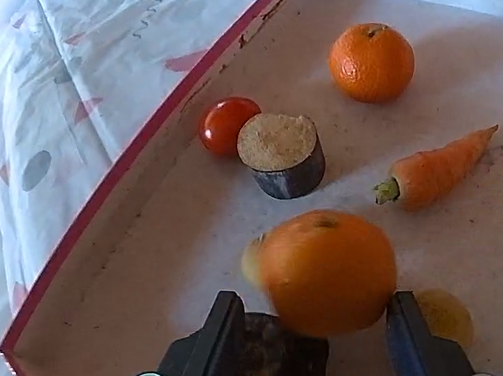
Spin the picture half a turn in its own plane. Which side of the tomato seen at (228, 115) is the carrot on then, left or right?
left
If you guide a person facing the camera toward the carrot by clock directions, with 12 straight ahead, is it closer to 3 o'clock or 9 o'clock?
9 o'clock
